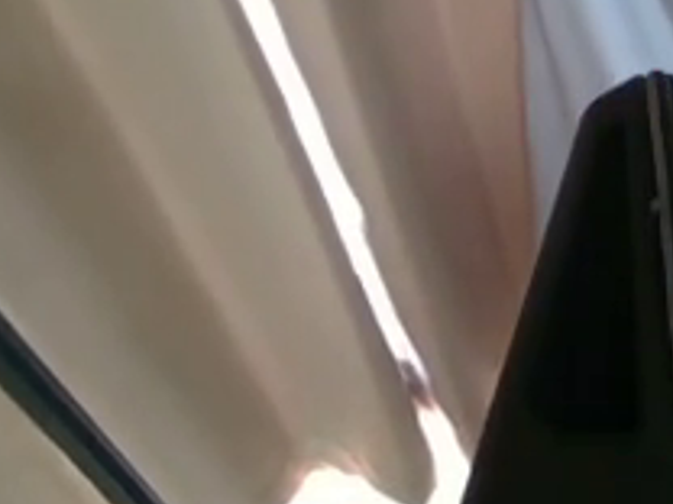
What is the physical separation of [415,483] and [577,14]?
69.7 cm

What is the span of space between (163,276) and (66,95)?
0.639ft

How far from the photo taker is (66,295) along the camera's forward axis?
887mm

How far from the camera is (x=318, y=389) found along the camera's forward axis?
3.541 ft

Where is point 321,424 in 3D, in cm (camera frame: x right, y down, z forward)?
(-1.0, 17.4, 112.3)

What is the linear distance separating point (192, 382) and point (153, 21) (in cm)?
37.6

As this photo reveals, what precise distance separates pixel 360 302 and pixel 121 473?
371 mm

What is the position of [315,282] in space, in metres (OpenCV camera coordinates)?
(-0.016, 0.026, 0.969)

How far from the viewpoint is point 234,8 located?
29.24 inches

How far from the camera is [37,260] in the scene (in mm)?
852

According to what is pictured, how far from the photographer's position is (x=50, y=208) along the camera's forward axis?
0.815 metres

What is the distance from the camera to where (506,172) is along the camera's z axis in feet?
2.890

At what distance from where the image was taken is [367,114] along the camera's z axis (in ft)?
2.622

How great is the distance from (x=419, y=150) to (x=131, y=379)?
12.83 inches

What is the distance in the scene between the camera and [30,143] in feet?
2.511

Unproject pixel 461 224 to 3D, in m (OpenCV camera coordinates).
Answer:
(0.106, -0.023, 0.917)

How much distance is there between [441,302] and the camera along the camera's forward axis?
3.254 ft
